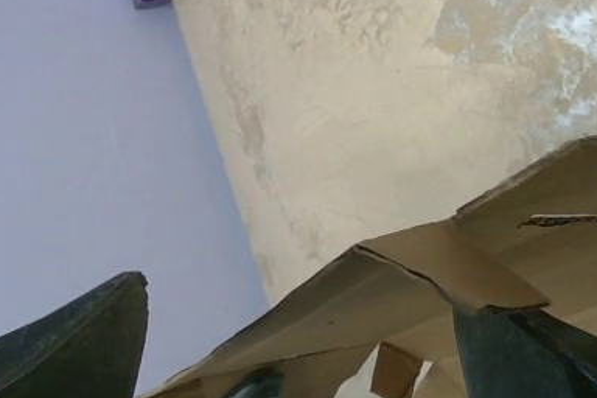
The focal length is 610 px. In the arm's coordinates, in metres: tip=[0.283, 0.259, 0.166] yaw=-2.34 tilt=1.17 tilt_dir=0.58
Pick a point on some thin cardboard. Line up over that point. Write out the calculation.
Thin cardboard: at (586, 237)
Where the gripper would land: (341, 271)
Offset right in the picture ≈ 0.016 m
Offset up in the picture ≈ 0.002 m
Picture right, in the arm's axes = (cos(yaw), sin(yaw)) = (cos(-2.34), sin(-2.34)) = (-0.696, -0.718)
Picture up, in the arm's axes = (-sin(yaw), cos(yaw)) = (0.718, -0.696)
Move = offset right × picture right + offset up × picture up = 0.016 × (-0.696, -0.718) + 0.002 × (0.718, -0.696) = (-0.010, -0.013) m
Goal = tip + move = (0.283, 0.259) + (-0.010, -0.013) = (0.273, 0.246) m
Distance to move = √((-0.010)² + (-0.013)²) = 0.016 m
Already lined up (within 0.02 m)? 0.016 < 0.02, so yes
